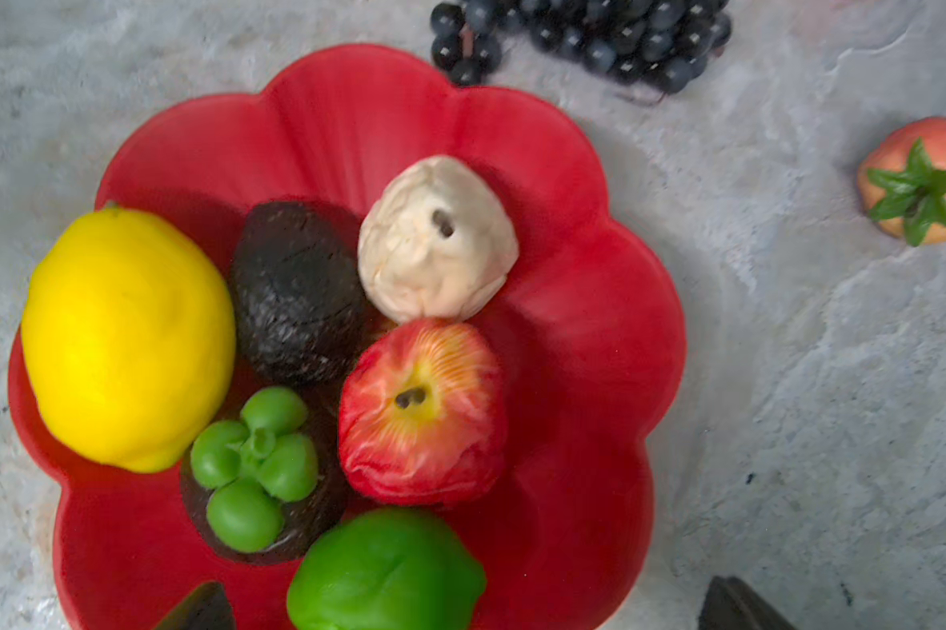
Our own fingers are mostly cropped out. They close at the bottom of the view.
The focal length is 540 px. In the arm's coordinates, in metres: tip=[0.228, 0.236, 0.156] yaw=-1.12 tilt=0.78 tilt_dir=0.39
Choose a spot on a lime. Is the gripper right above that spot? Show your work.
Lime: at (384, 593)
Going straight down, the gripper lands at: (445, 555)
Offset right in the image: about -0.020 m
Offset up in the image: about -0.010 m
Image right, in the arm's axes = (cos(yaw), sin(yaw)) = (cos(-1.12), sin(-1.12)) = (0.436, -0.900)
Image up, in the arm's axes = (-sin(yaw), cos(yaw)) = (0.900, 0.436)
Move = offset right * image right + offset up * image up = -0.020 * (0.436, -0.900) + (-0.010) * (0.900, 0.436) = (-0.018, 0.014) m
Goal = tip + move = (0.228, 0.236) + (-0.018, 0.014) = (0.210, 0.250) m
Distance to move = sqrt((-0.018)^2 + 0.014^2) = 0.023 m
Lined up (within 0.02 m)? 0.023 >= 0.02, so no
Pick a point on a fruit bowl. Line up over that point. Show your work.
Fruit bowl: at (591, 326)
Going straight down, the gripper lands at: (445, 555)
Offset right in the image: about 0.065 m
Offset up in the image: about 0.086 m
Image right, in the arm's axes = (cos(yaw), sin(yaw)) = (cos(-1.12), sin(-1.12)) = (0.436, -0.900)
Image up, in the arm's axes = (-sin(yaw), cos(yaw)) = (0.900, 0.436)
Move = offset right * image right + offset up * image up = 0.065 * (0.436, -0.900) + 0.086 * (0.900, 0.436) = (0.106, -0.021) m
Goal = tip + move = (0.228, 0.236) + (0.106, -0.021) = (0.334, 0.215) m
Distance to move = sqrt(0.106^2 + (-0.021)^2) = 0.108 m
Lined up before moving (within 0.02 m)? 0.108 >= 0.02, so no
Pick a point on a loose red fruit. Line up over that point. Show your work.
Loose red fruit: at (933, 177)
Going straight down, the gripper lands at: (445, 555)
Offset right in the image: about 0.226 m
Offset up in the image: about 0.153 m
Image right, in the arm's axes = (cos(yaw), sin(yaw)) = (cos(-1.12), sin(-1.12)) = (0.436, -0.900)
Image up, in the arm's axes = (-sin(yaw), cos(yaw)) = (0.900, 0.436)
Move = offset right * image right + offset up * image up = 0.226 * (0.436, -0.900) + 0.153 * (0.900, 0.436) = (0.236, -0.137) m
Goal = tip + move = (0.228, 0.236) + (0.236, -0.137) = (0.464, 0.099) m
Distance to move = sqrt(0.236^2 + (-0.137)^2) = 0.273 m
Lined up before moving (within 0.02 m)? 0.273 >= 0.02, so no
